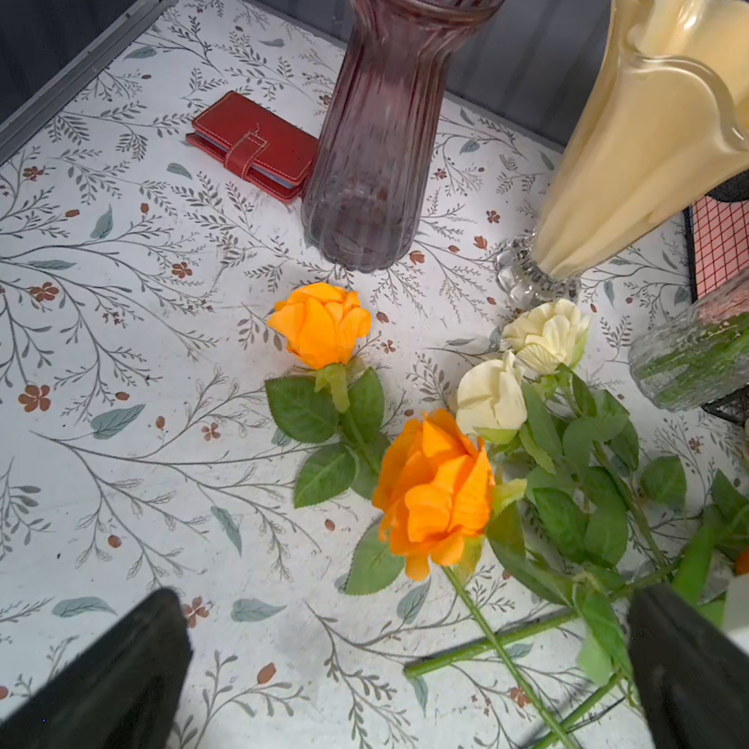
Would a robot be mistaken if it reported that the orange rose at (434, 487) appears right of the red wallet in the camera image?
No.

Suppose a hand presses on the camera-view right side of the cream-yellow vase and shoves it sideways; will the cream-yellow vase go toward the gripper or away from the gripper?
Toward the gripper.

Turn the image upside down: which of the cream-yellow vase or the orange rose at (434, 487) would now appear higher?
The orange rose.

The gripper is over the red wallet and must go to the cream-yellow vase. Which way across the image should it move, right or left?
Right.

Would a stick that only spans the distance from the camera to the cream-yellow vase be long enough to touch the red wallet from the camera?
No.

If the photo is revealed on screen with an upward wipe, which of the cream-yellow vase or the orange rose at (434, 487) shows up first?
The orange rose.

